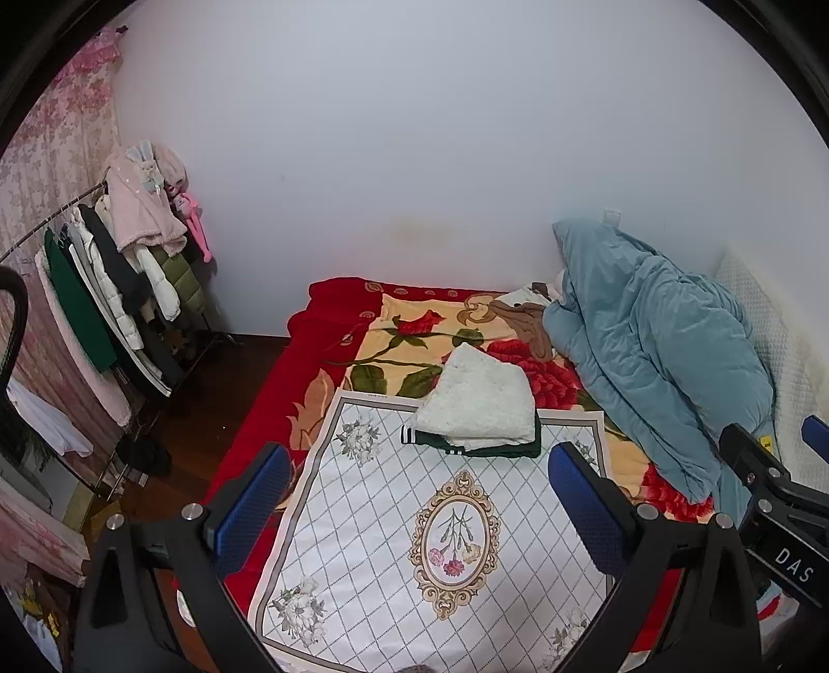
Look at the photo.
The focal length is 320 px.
[request] Estimate the real-world distance between the red blanket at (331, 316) and the folded white garment at (479, 398).
[A] 23.7cm
[B] 67.5cm
[C] 40.0cm
[reply] B
[request] How wide is the folded white garment from the gripper's point of view?
[A] 24.9cm
[B] 14.6cm
[reply] A
[request] Which is nearer to us in this shot, the folded white garment or the bed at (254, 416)?
[A] the folded white garment
[B] the bed
[reply] A
[request] How far does the camera sit from the mat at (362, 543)?
[A] 17.3cm
[B] 31.4cm
[C] 56.9cm
[reply] C
